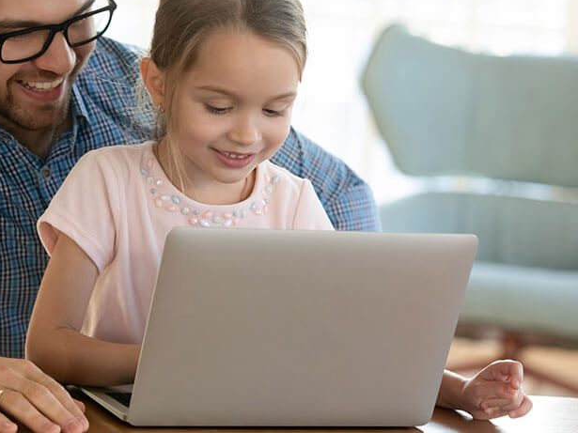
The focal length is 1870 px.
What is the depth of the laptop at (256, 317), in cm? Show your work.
Edges: (86, 389), (440, 386)
Actual size: about 34.0 cm
Size in the image = sqrt((440 - 86)^2 + (389 - 386)^2) = 354 px
Distance from the camera = focal length * actual size / size in the image = 1870 * 34.0 / 354 = 179.6 cm
